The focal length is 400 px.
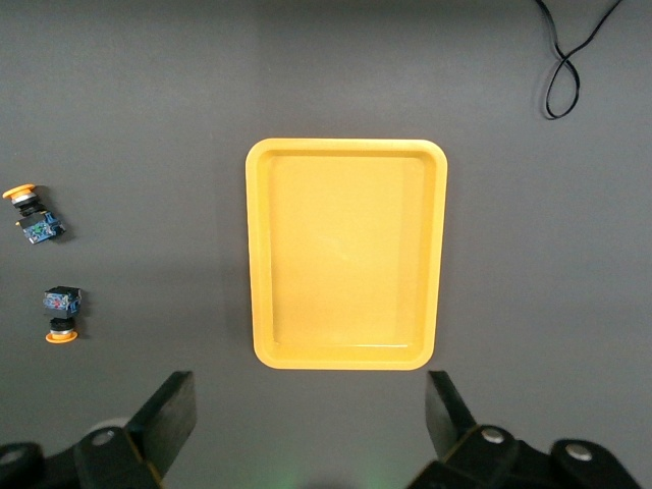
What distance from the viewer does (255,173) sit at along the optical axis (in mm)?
517

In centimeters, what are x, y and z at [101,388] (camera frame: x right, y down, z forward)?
(-37.1, 23.3, 63.7)

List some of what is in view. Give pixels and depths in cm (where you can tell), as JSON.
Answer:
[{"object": "loose black cable", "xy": [577, 77]}, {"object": "yellow tray", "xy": [346, 255], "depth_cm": 57.3}]

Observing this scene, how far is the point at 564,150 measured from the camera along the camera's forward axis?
0.53 m

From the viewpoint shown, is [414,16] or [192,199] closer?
[414,16]

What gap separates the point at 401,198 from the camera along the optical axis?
0.55 metres

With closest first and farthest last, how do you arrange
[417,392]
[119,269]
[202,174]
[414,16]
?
1. [414,16]
2. [202,174]
3. [119,269]
4. [417,392]

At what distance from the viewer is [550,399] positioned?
0.63 metres

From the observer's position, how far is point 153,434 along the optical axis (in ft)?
0.39

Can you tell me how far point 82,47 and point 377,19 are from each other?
1.271 ft

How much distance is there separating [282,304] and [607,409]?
54.9cm

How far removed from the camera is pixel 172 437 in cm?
13.1

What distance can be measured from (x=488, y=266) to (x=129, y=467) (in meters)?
0.56

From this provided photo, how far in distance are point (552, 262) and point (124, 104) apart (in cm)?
64.1

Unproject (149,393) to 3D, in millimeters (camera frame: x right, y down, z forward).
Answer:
(-293, 241, 637)

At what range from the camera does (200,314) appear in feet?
1.97

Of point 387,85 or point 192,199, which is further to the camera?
point 192,199

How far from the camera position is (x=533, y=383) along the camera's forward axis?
2.035 ft
